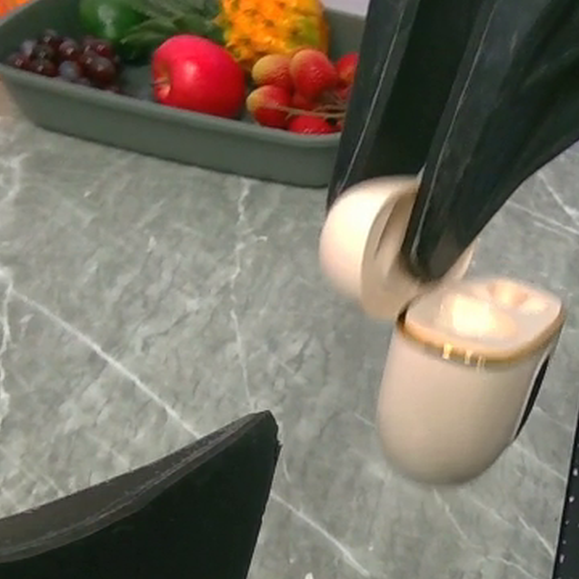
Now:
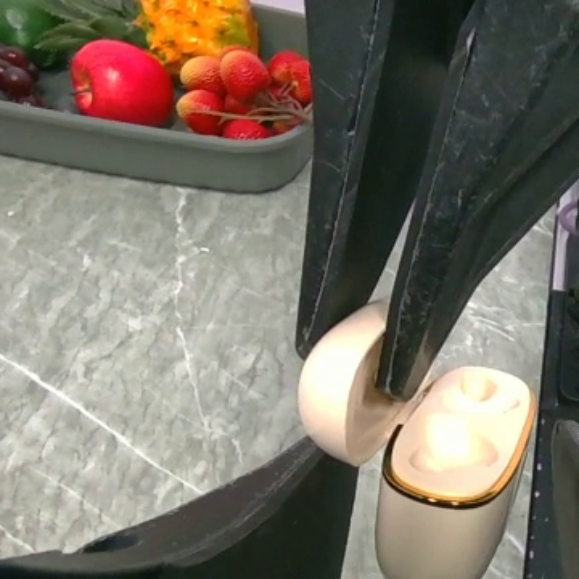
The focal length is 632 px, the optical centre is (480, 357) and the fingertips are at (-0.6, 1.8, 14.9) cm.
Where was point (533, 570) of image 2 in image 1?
[562, 574]
